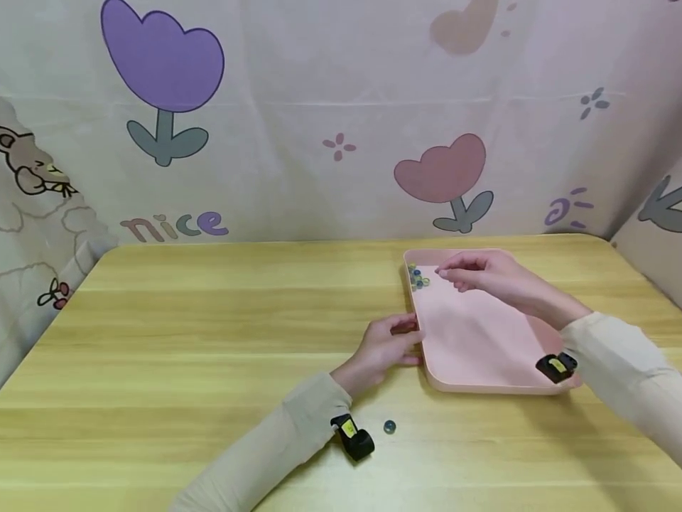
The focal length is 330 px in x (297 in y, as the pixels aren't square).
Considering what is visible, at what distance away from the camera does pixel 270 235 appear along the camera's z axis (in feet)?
2.14

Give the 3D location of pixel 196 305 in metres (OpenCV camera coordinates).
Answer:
(-0.242, 0.093, 0.534)

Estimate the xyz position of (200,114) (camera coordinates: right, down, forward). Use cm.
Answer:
(-20.1, -22.3, 45.3)

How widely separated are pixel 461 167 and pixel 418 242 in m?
0.18

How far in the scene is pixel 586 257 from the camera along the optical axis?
61.5 cm

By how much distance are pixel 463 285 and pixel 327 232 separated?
0.995 ft

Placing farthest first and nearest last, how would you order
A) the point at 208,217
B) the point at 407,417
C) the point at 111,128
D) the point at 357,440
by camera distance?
the point at 208,217, the point at 111,128, the point at 407,417, the point at 357,440

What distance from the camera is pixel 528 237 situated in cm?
67.8

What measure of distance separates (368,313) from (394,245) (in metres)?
0.20

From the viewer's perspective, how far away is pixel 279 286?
56.9 centimetres

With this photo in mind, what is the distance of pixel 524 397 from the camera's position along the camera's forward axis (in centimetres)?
43.7

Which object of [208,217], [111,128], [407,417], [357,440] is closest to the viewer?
[357,440]

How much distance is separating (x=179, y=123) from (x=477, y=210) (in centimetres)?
53.7

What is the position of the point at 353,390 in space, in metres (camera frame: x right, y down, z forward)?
(0.014, 0.172, 0.381)

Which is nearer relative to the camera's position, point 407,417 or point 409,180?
point 407,417

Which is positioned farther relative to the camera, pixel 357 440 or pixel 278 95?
pixel 278 95

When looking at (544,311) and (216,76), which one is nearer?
(544,311)

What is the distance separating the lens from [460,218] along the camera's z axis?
25.77 inches

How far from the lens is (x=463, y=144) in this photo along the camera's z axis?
1.749 feet

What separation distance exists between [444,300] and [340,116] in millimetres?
357

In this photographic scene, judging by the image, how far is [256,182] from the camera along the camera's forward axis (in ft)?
1.79

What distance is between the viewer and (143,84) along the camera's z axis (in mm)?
415

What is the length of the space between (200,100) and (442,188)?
415 mm
